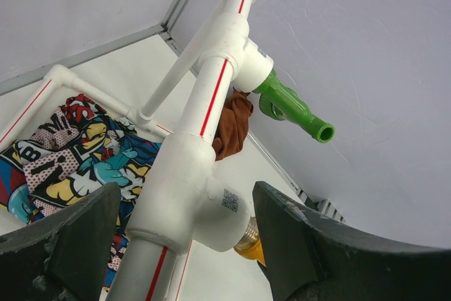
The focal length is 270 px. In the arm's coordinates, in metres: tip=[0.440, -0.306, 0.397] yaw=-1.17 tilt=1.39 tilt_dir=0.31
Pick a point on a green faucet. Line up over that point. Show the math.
Green faucet: at (282, 106)
Going straight down, the gripper lands at: (186, 184)
Offset right in the picture: about 0.113 m
Offset up in the picture: about 0.105 m
Picture right, in the arm's axes = (cos(yaw), sin(yaw)) = (cos(-1.17), sin(-1.17)) = (0.390, -0.921)
Picture up, in the arm's axes = (-sin(yaw), cos(yaw)) = (0.921, 0.390)
Move = offset right * picture right + offset up * picture up = 0.113 * (0.390, -0.921) + 0.105 * (0.921, 0.390) = (0.141, -0.063) m
New position = tip + move = (0.440, -0.306) + (0.141, -0.063) = (0.581, -0.369) m
Length of the move = sqrt(0.141^2 + (-0.063)^2) = 0.154 m
Lined up before moving (within 0.02 m)? 0.154 >= 0.02, so no
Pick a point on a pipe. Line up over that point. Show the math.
Pipe: at (151, 105)
Going straight down, the gripper lands at: (186, 184)
Offset right in the picture: about 0.063 m (as if seen from straight overhead; perspective puts the point's pixel left of the landing spot)
Offset up in the picture: about 0.270 m
Picture right, in the arm's axes = (cos(yaw), sin(yaw)) = (cos(-1.17), sin(-1.17)) = (0.390, -0.921)
Picture up, in the arm's axes = (-sin(yaw), cos(yaw)) = (0.921, 0.390)
Move = offset right * picture right + offset up * picture up = 0.063 * (0.390, -0.921) + 0.270 * (0.921, 0.390) = (0.273, 0.047) m
New position = tip + move = (0.440, -0.306) + (0.273, 0.047) = (0.713, -0.259) m
Length of the move = sqrt(0.273^2 + 0.047^2) = 0.277 m
Lined up before moving (within 0.02 m)? 0.277 >= 0.02, so no
